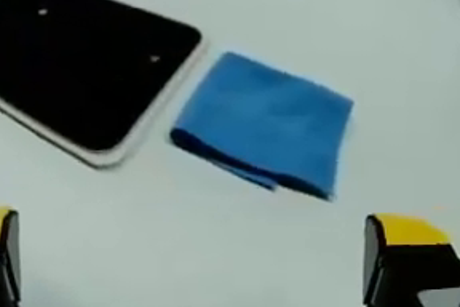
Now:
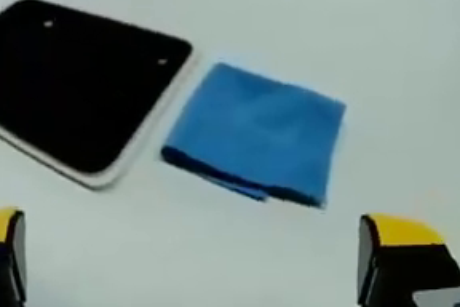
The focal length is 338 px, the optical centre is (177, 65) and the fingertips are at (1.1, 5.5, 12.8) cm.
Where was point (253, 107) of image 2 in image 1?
[263, 97]
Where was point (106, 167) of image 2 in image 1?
[113, 145]
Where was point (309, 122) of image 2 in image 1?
[318, 115]
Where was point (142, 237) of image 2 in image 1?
[149, 220]
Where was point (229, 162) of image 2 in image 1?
[238, 148]
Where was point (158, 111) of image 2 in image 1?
[167, 94]
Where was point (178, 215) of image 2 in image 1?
[185, 199]
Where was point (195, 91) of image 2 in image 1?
[204, 78]
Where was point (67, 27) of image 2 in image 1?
[74, 7]
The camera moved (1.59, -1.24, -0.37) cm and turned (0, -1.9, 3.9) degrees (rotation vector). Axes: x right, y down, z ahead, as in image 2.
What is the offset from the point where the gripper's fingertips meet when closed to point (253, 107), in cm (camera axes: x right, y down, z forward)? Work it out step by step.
Match in image 1: (263, 97)
Lens distortion: small
Corrected for the turn = (263, 97) rotated by (0, 1.9, -3.9) degrees = (277, 91)
Shift in x = 277 - 253 = 24 px
Pixels from centre = 277 - 177 = 100 px
Depth = (focal length * move right - pixels from centre * move ahead) / shift = (338 * 1.59 - 100 * (-0.37)) / 24 = (537.42 - (-37)) / 24 = 574.42 / 24 = 23.9 cm
Right of the camera = (x - centre x) * depth / focal length = (253 - 177) * 23.9 / 338 = 5.4 cm
Down from the camera = (y - centre y) * depth / focal length = (107 - 65) * 23.9 / 338 = 3.0 cm
Offset = (right, down, depth) - fingertips = (5.4, 3.0, 23.9) - (1.1, 5.5, 12.8) = (4.3, -2.5, 11.1) cm
Between the fingers? no
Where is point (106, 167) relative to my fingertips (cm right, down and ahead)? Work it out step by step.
Match in image 1: (113, 145)
Lens distortion: too large to triangulate
Depth by eye ≈ 20.7 cm
Right of the camera ≈ -4.6 cm
Down from the camera ≈ 6.5 cm
Offset = (right, down, depth) - fingertips = (-4.6, 6.5, 20.7) - (1.1, 5.5, 12.8) = (-5.7, 1.0, 7.9) cm
Between the fingers? no
